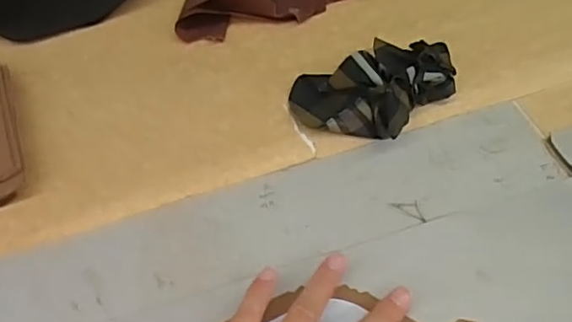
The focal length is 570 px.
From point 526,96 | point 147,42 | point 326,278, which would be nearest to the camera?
point 326,278

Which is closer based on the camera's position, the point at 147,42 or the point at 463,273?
the point at 463,273

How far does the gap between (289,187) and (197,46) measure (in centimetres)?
15.6

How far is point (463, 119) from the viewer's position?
417mm

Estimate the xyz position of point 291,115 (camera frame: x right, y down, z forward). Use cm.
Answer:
(0.4, -3.3, 41.4)

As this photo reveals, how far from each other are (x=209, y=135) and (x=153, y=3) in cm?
16.8

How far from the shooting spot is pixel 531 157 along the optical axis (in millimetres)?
395

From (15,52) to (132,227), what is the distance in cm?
19.8

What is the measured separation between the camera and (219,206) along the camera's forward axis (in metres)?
0.38

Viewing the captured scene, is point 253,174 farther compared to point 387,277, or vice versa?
point 253,174

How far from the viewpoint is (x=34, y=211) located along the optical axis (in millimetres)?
375

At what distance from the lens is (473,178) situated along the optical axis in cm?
38.7

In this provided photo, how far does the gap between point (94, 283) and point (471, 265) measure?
0.749ft

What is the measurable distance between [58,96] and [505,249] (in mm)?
334

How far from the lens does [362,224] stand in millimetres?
366

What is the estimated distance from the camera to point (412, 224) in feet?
1.20

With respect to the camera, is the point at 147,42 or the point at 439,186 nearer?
the point at 439,186

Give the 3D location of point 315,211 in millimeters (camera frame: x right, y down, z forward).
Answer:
(20, 33, 373)

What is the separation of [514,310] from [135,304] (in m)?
0.22

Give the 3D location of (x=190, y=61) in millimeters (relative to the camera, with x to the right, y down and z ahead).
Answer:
(-76, -79, 454)

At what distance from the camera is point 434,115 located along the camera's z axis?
41.8cm

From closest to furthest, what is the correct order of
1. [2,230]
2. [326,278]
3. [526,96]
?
[326,278] < [2,230] < [526,96]

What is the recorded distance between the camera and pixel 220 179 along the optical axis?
0.39 metres
